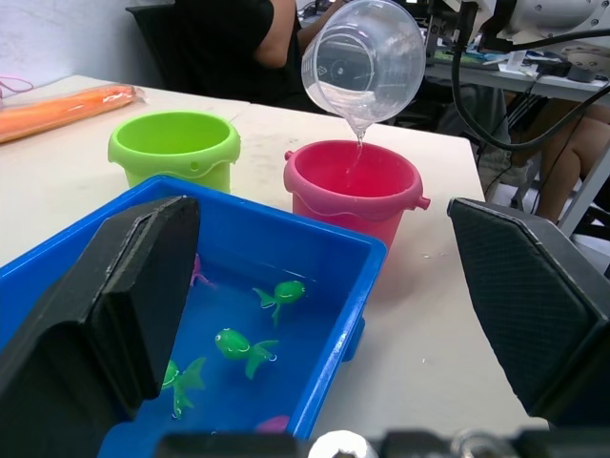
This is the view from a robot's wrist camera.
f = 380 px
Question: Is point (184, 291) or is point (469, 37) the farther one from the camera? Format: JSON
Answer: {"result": "point (469, 37)"}

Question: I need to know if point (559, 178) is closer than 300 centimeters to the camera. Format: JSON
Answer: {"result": true}

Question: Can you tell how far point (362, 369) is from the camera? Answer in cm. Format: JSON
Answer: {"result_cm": 24.9}

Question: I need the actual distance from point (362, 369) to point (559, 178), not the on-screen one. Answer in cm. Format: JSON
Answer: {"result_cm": 129.8}

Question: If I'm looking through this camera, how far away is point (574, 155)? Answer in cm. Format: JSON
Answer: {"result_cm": 116.8}

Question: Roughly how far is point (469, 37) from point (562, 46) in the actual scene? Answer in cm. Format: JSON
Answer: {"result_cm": 7.8}

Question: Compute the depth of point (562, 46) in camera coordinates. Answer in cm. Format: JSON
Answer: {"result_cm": 31.3}

